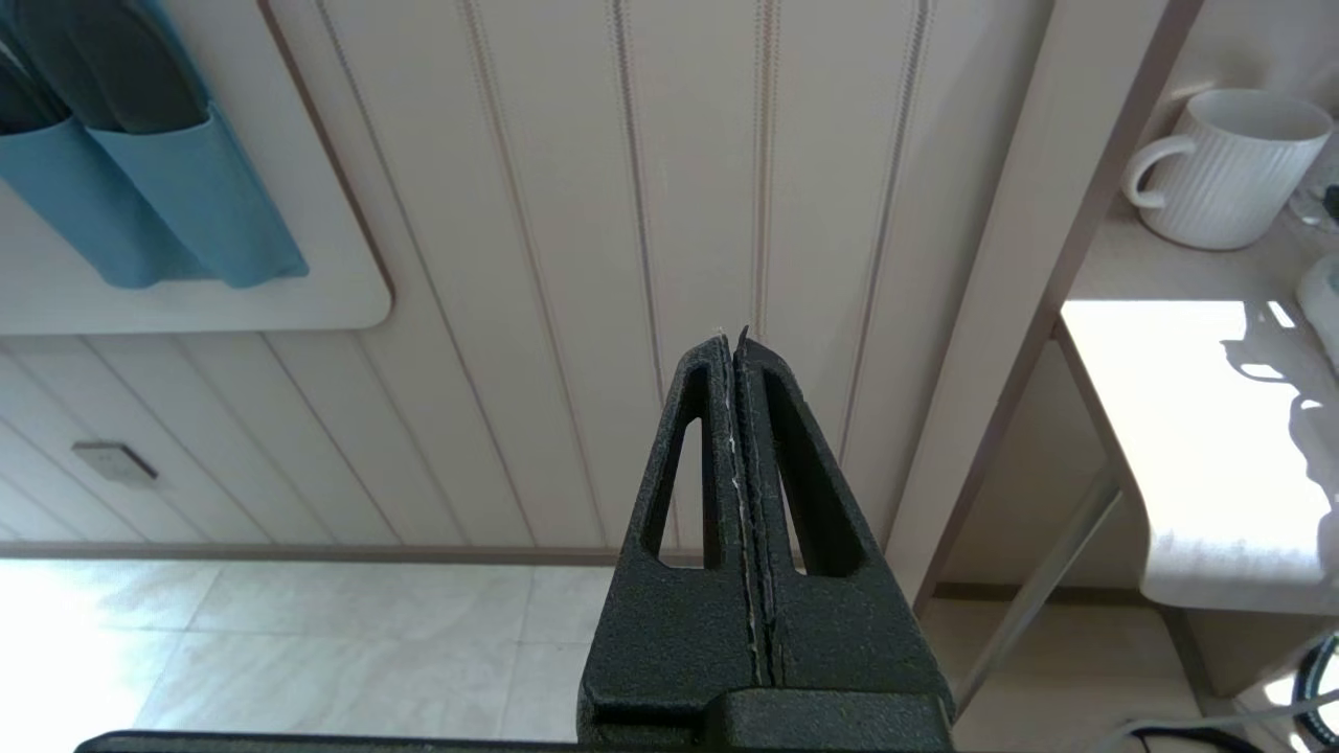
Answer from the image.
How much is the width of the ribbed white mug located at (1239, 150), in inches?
Approx. 3.5 in.

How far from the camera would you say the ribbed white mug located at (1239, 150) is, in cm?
Approx. 45.7 cm.

